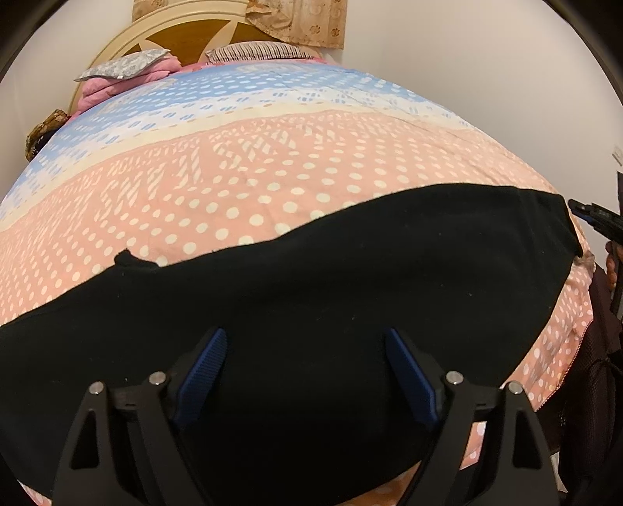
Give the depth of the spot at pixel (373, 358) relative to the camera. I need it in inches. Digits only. 3.8
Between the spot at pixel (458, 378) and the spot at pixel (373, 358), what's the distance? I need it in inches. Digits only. 1.6
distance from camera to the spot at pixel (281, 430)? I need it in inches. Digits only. 3.1
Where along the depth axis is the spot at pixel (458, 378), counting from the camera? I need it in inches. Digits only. 2.5
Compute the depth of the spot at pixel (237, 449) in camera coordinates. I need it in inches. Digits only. 2.9
